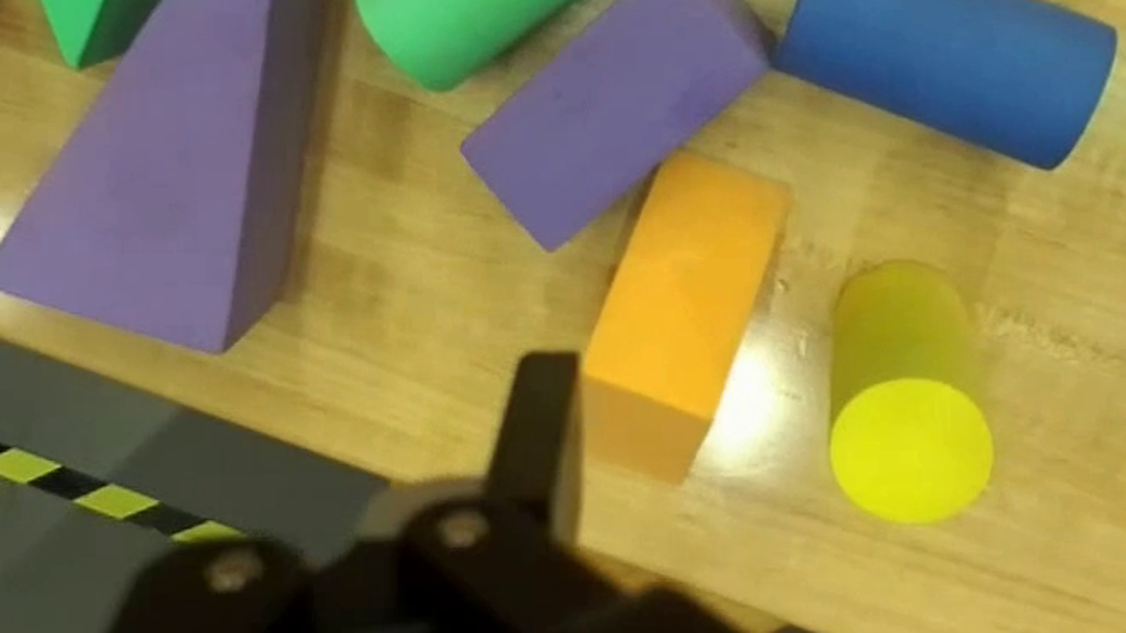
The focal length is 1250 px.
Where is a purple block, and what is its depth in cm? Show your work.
Location: (618, 94)
Opposite edges: (569, 42), (670, 153)
Apparent span = sqrt((670 - 569)**2 + (153 - 42)**2) = 150 px
Actual span ~ 3.7 cm
Distance = focal length * actual span / apparent span = 1250 * 3.7 / 150 = 30.8 cm
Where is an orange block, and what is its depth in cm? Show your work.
Location: (686, 296)
Opposite edges: (615, 470), (735, 167)
Apparent span = sqrt((735 - 615)**2 + (470 - 167)**2) = 326 px
Actual span ~ 9.2 cm
Distance = focal length * actual span / apparent span = 1250 * 9.2 / 326 = 35.3 cm
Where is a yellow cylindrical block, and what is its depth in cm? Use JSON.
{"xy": [910, 446], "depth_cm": 28.0}
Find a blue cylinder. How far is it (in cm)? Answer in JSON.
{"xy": [946, 45], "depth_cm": 28.7}
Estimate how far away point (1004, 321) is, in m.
0.35
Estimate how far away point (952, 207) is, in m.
0.34
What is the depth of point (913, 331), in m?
0.30
